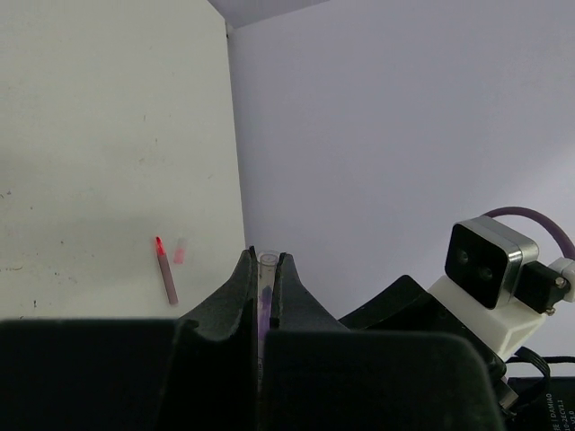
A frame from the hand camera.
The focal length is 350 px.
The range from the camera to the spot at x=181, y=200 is 22 in.
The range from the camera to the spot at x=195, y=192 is 23 in.
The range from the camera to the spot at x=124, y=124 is 18 in.
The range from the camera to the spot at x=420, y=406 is 1 in.
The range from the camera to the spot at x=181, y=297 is 21 in.
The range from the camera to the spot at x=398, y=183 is 28 in.
